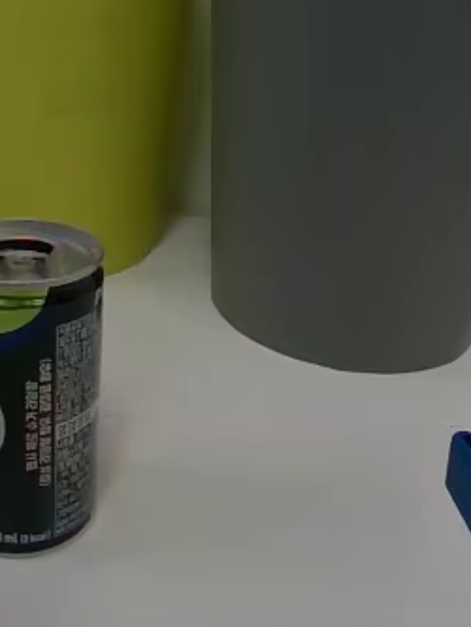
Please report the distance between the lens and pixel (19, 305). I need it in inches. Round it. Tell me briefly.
Pixel (19, 305) has a depth from the camera of 8 inches.
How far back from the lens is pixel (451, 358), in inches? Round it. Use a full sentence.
Relative to the camera, pixel (451, 358) sits at a depth of 16 inches.
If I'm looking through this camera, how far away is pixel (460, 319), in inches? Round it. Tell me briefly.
The depth at pixel (460, 319) is 16 inches.
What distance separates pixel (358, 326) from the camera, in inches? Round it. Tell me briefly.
The camera is separated from pixel (358, 326) by 15 inches.
